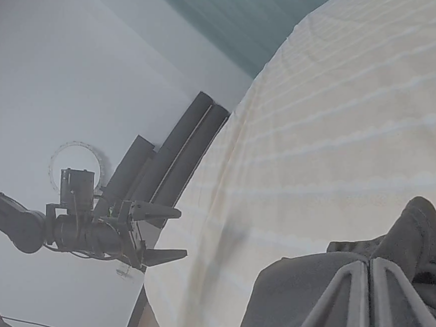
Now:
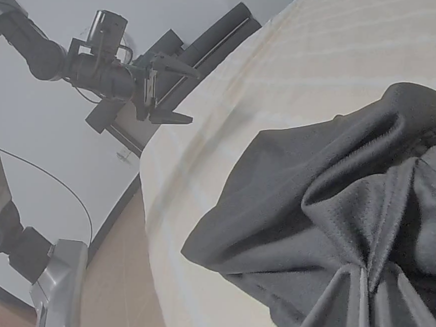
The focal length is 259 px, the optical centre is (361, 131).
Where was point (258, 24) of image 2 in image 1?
[223, 110]
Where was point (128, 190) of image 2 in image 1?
[136, 306]
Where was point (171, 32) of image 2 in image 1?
[139, 138]
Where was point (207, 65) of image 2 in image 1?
[183, 162]
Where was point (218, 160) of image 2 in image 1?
[226, 289]
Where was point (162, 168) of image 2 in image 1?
[173, 301]
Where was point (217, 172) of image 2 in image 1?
[230, 304]
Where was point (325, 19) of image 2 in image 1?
[287, 109]
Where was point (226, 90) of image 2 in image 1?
[210, 204]
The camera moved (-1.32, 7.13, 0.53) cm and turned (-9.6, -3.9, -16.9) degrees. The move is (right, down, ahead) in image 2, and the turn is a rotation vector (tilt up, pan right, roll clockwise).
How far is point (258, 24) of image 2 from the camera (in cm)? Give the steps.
In image 1: (223, 110)
Lens distortion: too large to triangulate
Depth ≈ 219.8 cm
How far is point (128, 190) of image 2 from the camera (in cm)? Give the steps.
In image 1: (136, 306)
Lens distortion: too large to triangulate
Depth ≈ 186.9 cm
